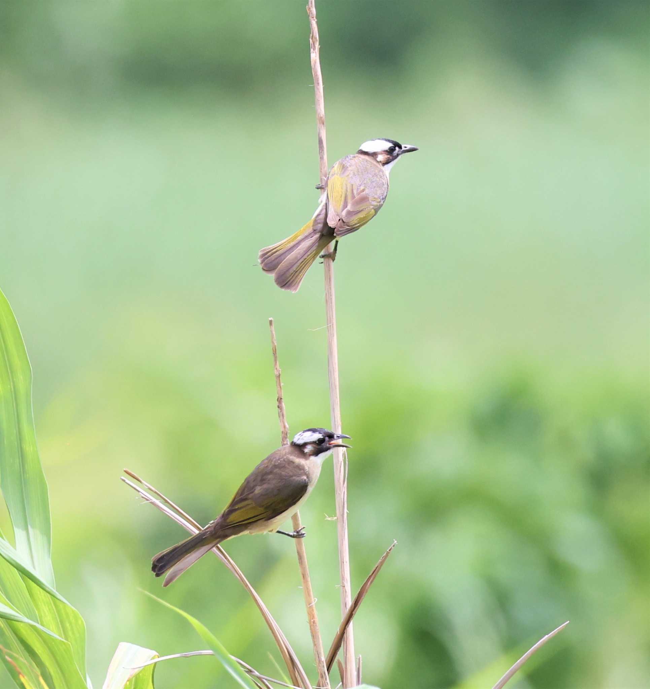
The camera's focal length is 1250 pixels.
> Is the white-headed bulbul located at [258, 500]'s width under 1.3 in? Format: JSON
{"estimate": false}
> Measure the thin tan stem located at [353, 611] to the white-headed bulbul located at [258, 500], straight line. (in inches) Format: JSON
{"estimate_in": 7.6}
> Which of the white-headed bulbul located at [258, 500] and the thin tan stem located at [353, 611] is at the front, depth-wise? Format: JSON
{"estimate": "thin tan stem"}
